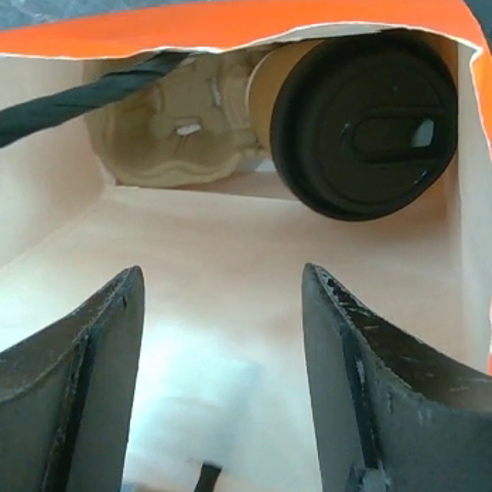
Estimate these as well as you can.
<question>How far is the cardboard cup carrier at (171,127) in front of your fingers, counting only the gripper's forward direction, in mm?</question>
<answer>195 millimeters</answer>
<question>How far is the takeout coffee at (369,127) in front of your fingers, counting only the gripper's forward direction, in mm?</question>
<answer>95 millimeters</answer>
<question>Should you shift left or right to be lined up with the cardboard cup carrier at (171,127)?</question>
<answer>Left</answer>
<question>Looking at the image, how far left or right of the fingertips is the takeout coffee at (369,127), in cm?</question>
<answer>Right 6.2 centimeters</answer>
